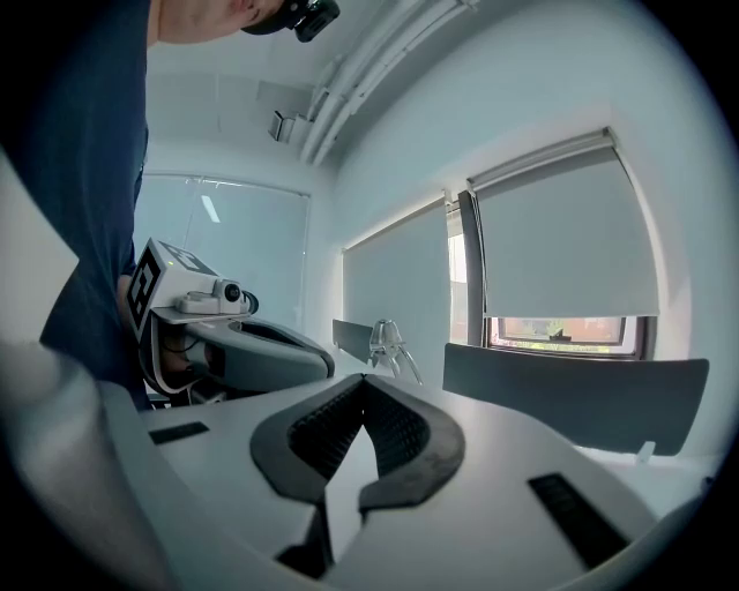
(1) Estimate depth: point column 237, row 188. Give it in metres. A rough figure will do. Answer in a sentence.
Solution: The distance from the camera to point column 237, row 188 is 1.33 m.
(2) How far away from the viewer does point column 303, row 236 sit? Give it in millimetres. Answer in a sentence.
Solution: Relative to the camera, point column 303, row 236 sits at a depth of 1700 mm.
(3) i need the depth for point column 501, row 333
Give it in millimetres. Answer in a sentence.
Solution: The camera sees point column 501, row 333 at a depth of 889 mm.
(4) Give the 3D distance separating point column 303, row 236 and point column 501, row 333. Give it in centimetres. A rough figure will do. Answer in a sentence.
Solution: Point column 501, row 333 lies at a distance from point column 303, row 236 of about 188 cm.
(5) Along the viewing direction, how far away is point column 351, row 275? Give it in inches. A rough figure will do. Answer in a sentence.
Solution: The camera is separated from point column 351, row 275 by 66 in.
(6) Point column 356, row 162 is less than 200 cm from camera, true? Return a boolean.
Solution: true
